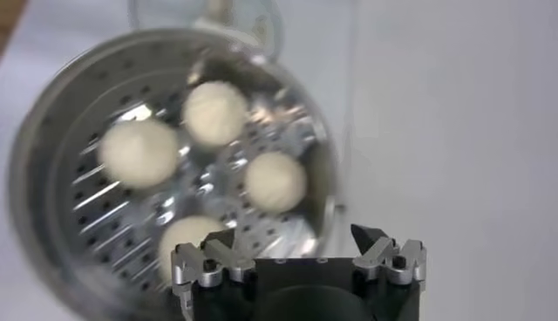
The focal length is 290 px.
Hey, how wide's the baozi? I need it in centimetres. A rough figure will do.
7cm.
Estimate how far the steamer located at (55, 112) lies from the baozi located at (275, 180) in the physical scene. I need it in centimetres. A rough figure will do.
22cm.
